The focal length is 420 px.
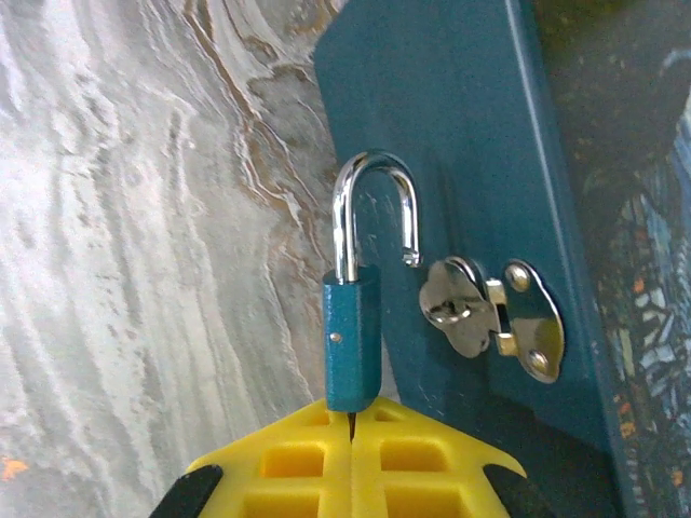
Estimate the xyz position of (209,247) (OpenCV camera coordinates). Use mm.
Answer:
(-37, -3, 114)

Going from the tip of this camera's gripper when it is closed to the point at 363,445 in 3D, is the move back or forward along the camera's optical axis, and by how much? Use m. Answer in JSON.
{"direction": "back", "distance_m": 0.023}

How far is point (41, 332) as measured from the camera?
0.318 ft

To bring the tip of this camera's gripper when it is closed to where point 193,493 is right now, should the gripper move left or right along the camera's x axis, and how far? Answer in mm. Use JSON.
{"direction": "left", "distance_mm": 22}

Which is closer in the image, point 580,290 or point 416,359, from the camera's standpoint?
point 580,290

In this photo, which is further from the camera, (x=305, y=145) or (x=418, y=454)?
(x=305, y=145)

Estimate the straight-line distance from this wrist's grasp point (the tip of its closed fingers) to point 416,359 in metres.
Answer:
0.03

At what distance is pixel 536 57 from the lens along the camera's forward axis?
0.209ft

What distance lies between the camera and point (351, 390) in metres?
0.08

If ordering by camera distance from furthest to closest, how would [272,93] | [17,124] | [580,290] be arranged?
[272,93]
[17,124]
[580,290]

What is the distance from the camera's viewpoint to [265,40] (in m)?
0.12

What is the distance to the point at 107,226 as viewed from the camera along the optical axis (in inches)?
4.07

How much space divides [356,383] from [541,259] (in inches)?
1.52

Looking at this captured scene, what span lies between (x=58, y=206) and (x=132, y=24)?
0.05 m

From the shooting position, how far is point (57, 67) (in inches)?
3.93

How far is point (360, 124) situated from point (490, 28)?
0.157 ft

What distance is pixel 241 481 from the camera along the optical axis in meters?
0.06

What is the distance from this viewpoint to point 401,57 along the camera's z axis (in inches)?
3.49

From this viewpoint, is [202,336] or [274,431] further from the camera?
[202,336]

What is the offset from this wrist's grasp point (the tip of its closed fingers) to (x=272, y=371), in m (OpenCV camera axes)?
(-0.022, -0.003, 0.027)

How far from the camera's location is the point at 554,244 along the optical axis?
0.220 ft

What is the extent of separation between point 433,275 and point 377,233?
0.96 inches

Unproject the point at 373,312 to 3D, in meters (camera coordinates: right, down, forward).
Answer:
(0.005, 0.010, 0.078)

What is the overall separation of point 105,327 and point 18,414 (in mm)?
25

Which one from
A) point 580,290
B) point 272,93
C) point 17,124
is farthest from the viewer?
point 272,93

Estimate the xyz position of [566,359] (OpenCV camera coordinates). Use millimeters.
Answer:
(37, 17, 71)

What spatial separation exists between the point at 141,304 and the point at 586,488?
104 mm
